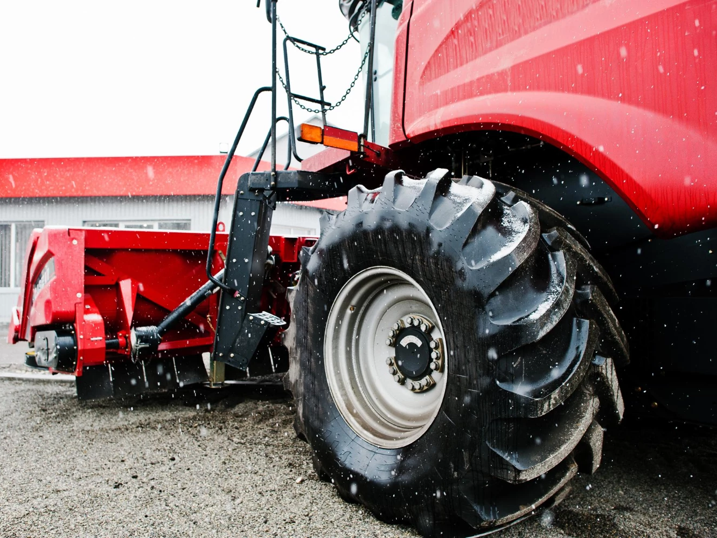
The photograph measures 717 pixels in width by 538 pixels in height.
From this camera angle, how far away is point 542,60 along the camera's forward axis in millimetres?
1936

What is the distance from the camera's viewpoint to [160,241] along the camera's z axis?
410 cm

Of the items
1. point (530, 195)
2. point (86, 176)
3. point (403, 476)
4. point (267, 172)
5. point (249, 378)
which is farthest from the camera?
point (86, 176)

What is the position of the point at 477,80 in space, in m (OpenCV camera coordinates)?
(0.45, -0.71, 2.18)

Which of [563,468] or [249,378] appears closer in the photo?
[563,468]

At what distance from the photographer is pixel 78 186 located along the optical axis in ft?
44.3

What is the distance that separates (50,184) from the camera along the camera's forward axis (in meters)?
13.5

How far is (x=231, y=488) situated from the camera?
8.08 ft

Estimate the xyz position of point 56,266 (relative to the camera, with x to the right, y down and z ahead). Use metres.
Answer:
(-1.92, -0.02, 3.58)

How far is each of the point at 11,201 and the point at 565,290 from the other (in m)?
15.4

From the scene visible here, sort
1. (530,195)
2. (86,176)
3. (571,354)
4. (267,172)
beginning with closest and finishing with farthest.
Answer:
(571,354), (530,195), (267,172), (86,176)

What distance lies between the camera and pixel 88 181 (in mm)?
13495

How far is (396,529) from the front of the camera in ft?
6.74

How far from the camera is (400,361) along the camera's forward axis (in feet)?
7.45

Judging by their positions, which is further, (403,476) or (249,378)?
(249,378)

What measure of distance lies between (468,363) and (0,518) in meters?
1.88

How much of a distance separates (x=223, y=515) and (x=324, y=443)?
0.47m

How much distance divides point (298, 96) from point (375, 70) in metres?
0.43

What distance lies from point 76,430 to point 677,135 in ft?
11.3

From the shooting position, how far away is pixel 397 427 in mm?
2317

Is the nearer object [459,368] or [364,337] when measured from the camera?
[459,368]

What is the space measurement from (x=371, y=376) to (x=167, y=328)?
171 cm

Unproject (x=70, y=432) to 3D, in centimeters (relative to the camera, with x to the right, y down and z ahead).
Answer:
(-172, 98, 336)
